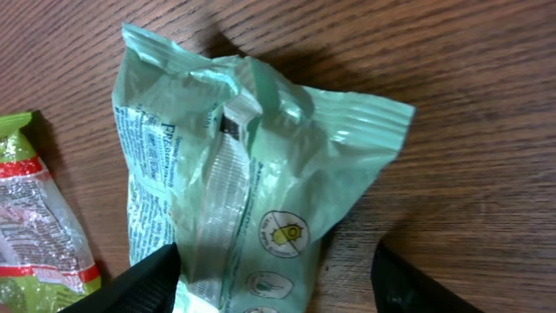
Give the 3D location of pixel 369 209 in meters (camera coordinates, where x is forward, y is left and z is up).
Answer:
(0.091, -0.031, -0.018)

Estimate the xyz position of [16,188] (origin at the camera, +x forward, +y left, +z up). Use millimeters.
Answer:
(151, 140, -18)

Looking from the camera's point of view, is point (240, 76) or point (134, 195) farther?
point (134, 195)

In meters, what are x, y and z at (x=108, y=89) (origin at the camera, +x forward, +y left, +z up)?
(0.119, 0.071, 0.028)

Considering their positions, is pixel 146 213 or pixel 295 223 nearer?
pixel 295 223

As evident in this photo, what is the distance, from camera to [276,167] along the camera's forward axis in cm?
6.6

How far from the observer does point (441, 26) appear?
0.220 feet

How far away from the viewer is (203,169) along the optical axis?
0.07 m

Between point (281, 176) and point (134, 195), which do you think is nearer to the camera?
point (281, 176)

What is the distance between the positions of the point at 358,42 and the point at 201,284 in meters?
0.08

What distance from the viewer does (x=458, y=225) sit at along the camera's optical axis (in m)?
0.08

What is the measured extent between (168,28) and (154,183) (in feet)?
0.18

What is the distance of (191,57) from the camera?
0.270 ft

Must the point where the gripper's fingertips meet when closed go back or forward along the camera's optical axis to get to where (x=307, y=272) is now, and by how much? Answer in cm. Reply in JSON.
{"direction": "back", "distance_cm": 1.8}

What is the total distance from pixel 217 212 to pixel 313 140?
31mm

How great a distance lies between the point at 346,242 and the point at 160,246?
0.07 meters

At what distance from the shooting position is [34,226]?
165mm

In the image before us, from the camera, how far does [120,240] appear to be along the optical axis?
15.7 centimetres

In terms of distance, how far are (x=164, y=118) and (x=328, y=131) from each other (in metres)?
0.04

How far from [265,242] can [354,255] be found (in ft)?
0.14

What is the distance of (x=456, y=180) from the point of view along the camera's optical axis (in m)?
0.08

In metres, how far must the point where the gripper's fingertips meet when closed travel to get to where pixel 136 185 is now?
0.05

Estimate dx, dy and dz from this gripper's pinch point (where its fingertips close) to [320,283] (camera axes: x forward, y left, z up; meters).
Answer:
(0.015, -0.018, -0.015)

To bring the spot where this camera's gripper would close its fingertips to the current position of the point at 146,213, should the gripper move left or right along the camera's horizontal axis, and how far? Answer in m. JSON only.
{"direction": "left", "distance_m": 0.044}

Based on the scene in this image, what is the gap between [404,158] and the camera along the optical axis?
3.19 inches
